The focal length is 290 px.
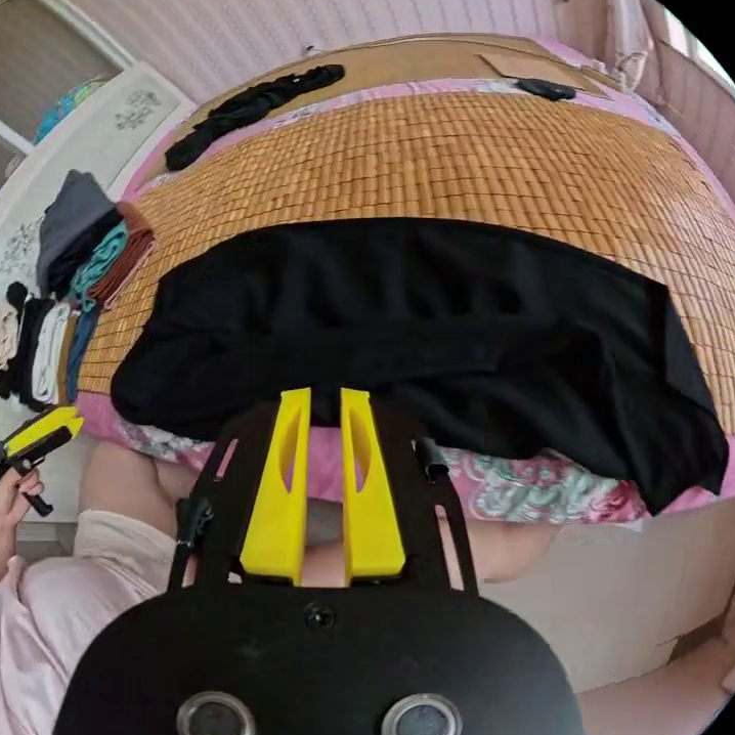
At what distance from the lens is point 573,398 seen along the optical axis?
23.7 centimetres

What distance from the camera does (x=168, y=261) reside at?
1.574ft

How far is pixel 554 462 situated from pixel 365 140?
1.892 ft

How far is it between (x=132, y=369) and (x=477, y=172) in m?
0.589

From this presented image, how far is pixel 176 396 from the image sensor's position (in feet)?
1.035

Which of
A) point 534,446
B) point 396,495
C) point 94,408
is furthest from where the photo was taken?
point 94,408

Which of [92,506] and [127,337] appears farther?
[127,337]

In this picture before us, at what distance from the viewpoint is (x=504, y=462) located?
0.818 ft

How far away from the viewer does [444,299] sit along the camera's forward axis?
299 millimetres

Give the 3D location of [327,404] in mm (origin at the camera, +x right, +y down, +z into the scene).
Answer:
(-39, 36, 275)

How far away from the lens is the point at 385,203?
0.383 metres

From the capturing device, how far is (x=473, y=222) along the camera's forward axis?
328 mm

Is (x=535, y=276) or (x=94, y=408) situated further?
(x=94, y=408)

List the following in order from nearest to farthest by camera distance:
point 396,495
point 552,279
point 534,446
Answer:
point 396,495 → point 534,446 → point 552,279

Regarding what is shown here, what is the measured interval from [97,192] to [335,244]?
59.9 centimetres

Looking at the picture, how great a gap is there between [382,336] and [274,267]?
17.7 cm

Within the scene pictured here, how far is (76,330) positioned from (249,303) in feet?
1.850

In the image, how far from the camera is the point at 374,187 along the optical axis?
0.399 metres

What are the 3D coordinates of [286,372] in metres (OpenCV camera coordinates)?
(-0.082, 0.004, 0.283)

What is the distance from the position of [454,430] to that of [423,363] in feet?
0.219

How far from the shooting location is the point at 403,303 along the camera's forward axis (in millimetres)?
307

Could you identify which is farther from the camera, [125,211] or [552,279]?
[125,211]

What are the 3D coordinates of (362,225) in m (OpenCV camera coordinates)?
(-0.002, -0.190, 0.364)
